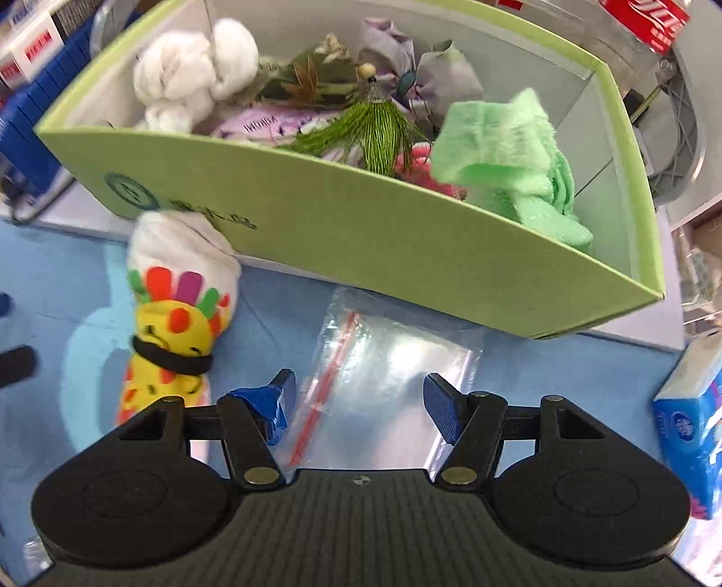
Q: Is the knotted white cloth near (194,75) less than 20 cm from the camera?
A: Yes
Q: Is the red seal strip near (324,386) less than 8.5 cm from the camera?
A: No
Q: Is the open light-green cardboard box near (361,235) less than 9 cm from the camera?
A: No
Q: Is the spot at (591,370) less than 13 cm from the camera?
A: No
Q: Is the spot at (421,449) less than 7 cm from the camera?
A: No
